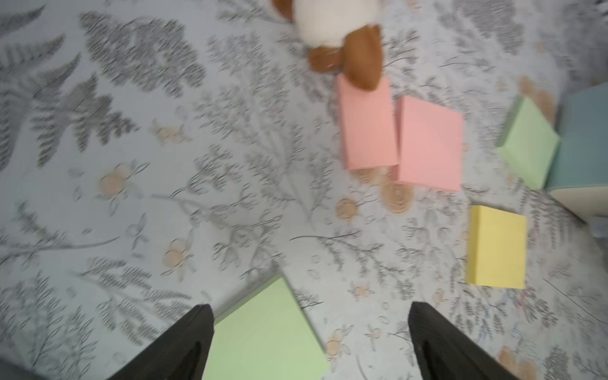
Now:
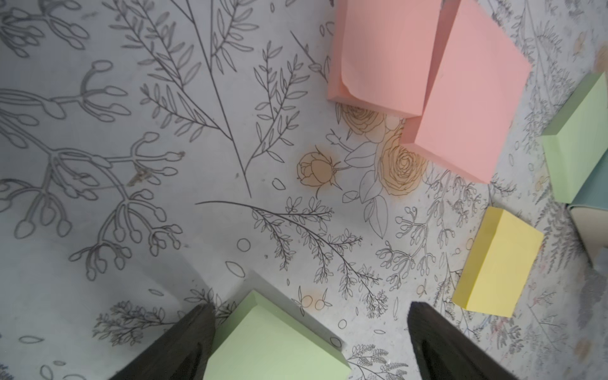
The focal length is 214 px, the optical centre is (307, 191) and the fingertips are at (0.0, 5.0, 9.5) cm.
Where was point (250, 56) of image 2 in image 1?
[303, 162]
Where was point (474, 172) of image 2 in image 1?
[446, 186]
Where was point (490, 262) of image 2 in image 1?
[485, 246]
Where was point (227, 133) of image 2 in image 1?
[299, 200]
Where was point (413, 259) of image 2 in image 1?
[423, 253]
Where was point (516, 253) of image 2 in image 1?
[506, 235]
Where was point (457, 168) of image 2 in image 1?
[434, 187]
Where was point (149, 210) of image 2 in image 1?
[270, 247]
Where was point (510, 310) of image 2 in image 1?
[521, 283]
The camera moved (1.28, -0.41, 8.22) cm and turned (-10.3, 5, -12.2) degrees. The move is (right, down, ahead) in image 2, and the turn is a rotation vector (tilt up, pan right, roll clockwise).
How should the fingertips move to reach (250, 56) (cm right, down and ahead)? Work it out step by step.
Match in image 1: (303, 162)
Lens distortion: small
Corrected for the turn = (303, 162) rotated by (10.3, -5, 12.2) degrees = (295, 119)
Parallax in y = 119 − 56 = 63 px
Pixels from centre = 119 − 191 = -72 px
Depth = (focal length × move down − pixels from centre × move ahead) / parallax = (214 × (-0.41) − (-72) × 8.22) / 63 = (-87.74 − (-591.84)) / 63 = 504.1 / 63 = 8.0 cm
Right of the camera ≈ -2.2 cm
Down from the camera ≈ -4.7 cm
From the fingertips = (right, down, depth) − fingertips = (-2.2, -4.7, 8.0) − (0.0, 5.0, 9.5) = (-2.2, -9.7, -1.5) cm
Between the fingers? no
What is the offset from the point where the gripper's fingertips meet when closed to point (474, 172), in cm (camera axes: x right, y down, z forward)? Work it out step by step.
Match in image 1: (446, 186)
Lens distortion: small
Corrected for the turn = (446, 186) rotated by (10.3, -5, 12.2) degrees = (424, 175)
Parallax in x = 424 − 474 = -50 px
Pixels from centre = 424 − 307 = 117 px
Depth = (focal length × move right − pixels from centre × move ahead) / parallax = (214 × 1.28 − 117 × 8.22) / (-50) = (273.92 − 961.74) / (-50) = -687.82 / (-50) = 13.8 cm
Right of the camera = (x − centre x) × depth / focal length = (474 − 307) × 13.8 / 214 = 10.8 cm
Down from the camera = (y − centre y) × depth / focal length = (172 − 191) × 13.8 / 214 = -1.2 cm
From the fingertips = (right, down, depth) − fingertips = (10.8, -1.2, 13.8) − (0.0, 5.0, 9.5) = (10.8, -6.2, 4.3) cm
Between the fingers? no
